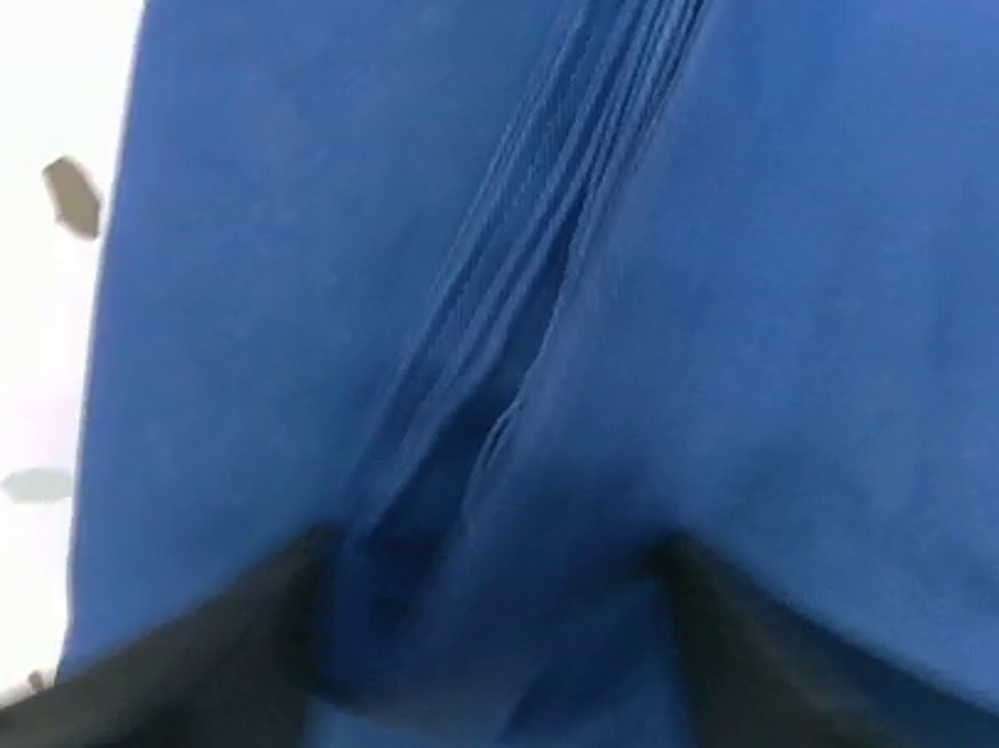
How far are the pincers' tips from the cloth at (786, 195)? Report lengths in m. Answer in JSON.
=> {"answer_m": 0.070}
